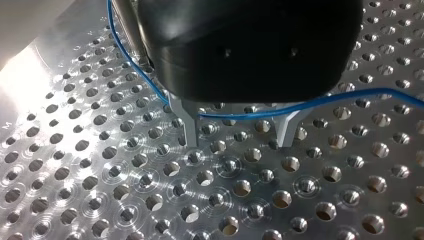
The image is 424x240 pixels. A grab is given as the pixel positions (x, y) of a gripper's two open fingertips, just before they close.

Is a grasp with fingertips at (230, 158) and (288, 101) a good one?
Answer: Yes

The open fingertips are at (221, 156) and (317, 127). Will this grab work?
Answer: No

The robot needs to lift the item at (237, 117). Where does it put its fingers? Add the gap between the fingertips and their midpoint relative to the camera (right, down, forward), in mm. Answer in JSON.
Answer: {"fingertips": [[225, 149], [277, 98]], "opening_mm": 45, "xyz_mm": [20, -4, 168]}

